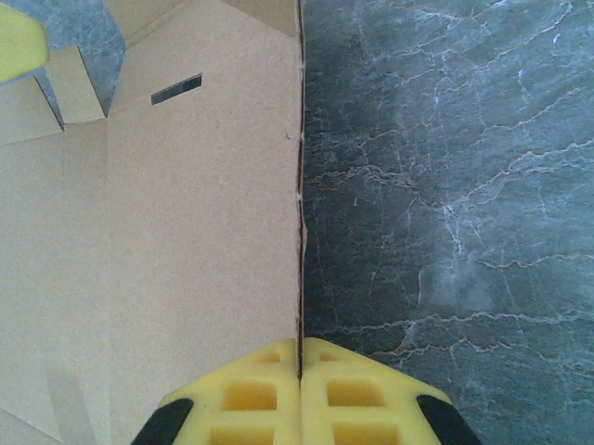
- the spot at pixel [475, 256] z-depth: 12.3 centimetres
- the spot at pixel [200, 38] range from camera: 15.6 centimetres
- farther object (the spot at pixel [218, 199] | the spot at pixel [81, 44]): The spot at pixel [81, 44]
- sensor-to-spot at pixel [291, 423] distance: 5.7 centimetres
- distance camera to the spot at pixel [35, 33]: 13.4 centimetres
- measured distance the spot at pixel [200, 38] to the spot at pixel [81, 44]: 17.8 centimetres
